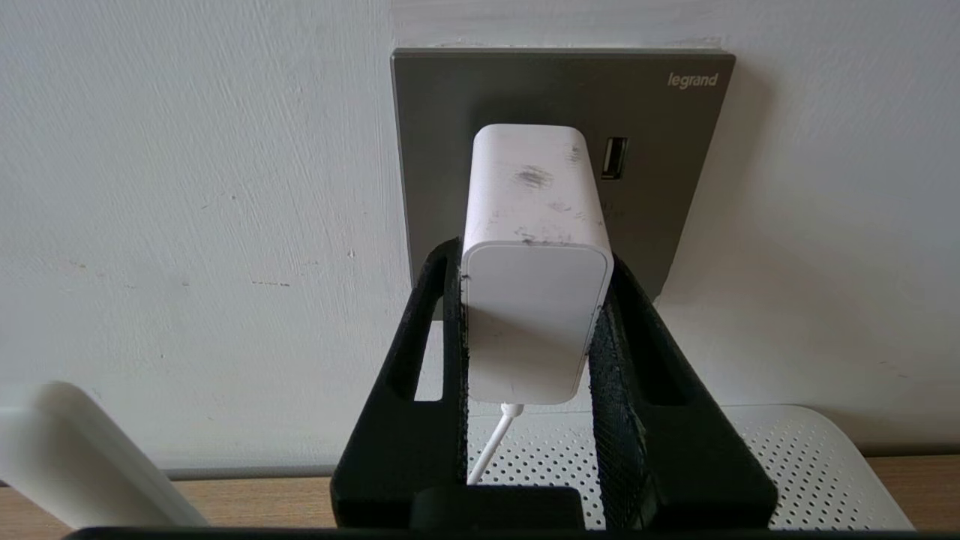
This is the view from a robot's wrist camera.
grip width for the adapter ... 2.9 cm
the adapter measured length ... 7.0 cm
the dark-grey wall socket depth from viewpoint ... 12.3 cm
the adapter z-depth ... 9.4 cm
